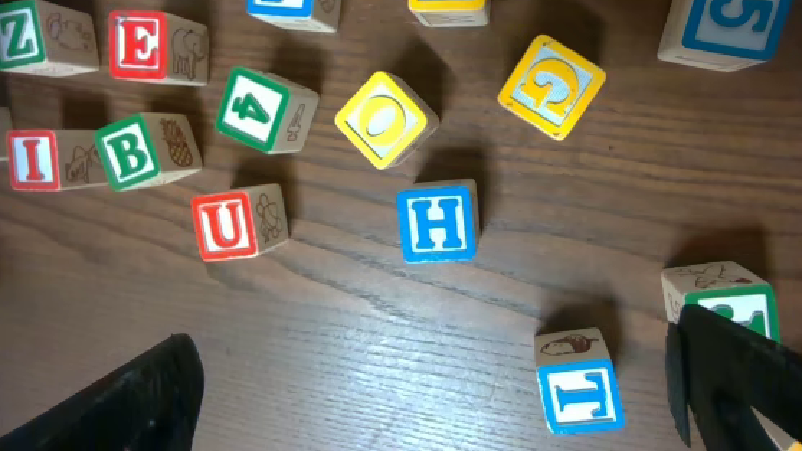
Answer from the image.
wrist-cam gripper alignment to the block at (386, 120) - 0.01 m left; 0.02 m up.
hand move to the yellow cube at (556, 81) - 0.05 m right; 0.04 m up; 0.10 m forward.
